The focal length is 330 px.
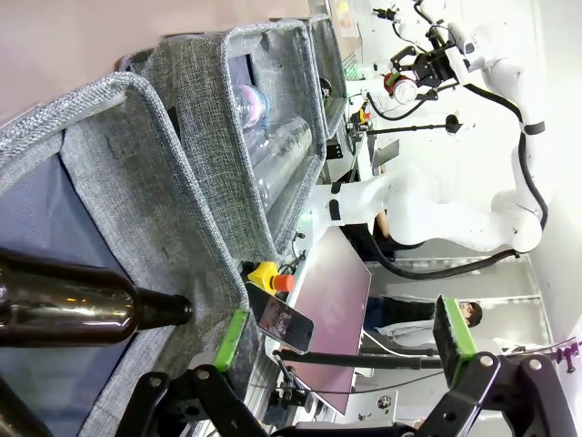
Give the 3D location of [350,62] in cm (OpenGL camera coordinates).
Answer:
(37.6, 101.6, -189.4)

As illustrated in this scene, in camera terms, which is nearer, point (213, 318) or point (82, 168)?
point (82, 168)

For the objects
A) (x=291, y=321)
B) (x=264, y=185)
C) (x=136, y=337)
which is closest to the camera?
(x=136, y=337)

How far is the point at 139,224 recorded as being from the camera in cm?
25.4

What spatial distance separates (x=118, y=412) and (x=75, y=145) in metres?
0.21

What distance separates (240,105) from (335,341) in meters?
0.79

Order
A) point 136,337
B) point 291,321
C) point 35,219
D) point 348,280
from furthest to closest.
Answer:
1. point 348,280
2. point 291,321
3. point 136,337
4. point 35,219

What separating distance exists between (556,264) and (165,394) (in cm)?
383.2

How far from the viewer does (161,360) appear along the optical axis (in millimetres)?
267

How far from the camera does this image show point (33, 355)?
158 millimetres

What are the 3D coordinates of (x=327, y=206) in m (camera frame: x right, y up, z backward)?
(0.094, 0.044, -0.838)

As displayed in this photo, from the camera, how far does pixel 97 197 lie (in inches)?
8.56

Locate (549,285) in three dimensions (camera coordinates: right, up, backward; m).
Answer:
(2.850, -0.683, -2.796)

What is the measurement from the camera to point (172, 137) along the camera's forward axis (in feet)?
0.65

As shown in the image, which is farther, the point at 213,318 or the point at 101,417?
the point at 213,318

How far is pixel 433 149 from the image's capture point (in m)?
3.20

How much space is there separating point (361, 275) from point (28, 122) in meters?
1.24

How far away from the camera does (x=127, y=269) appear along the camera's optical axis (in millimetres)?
250

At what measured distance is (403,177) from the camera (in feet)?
2.55

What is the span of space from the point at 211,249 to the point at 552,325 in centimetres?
391.9

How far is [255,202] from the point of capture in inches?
10.70

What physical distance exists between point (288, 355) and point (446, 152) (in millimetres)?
3183

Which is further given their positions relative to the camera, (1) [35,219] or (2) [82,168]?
(2) [82,168]
